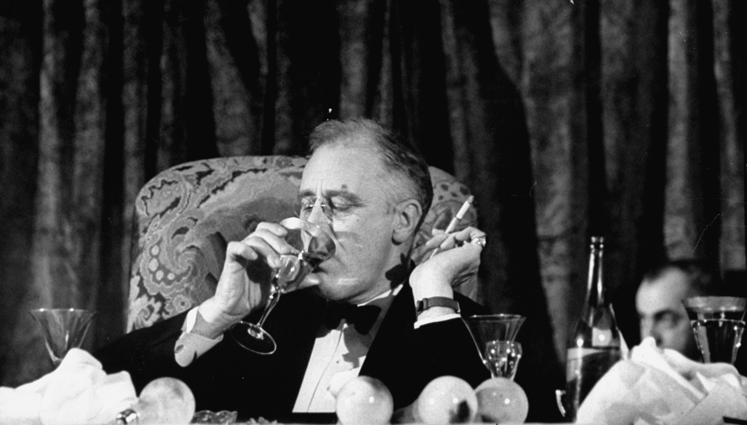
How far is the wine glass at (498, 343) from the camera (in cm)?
288.1
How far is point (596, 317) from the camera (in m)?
2.886
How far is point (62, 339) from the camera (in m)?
2.947
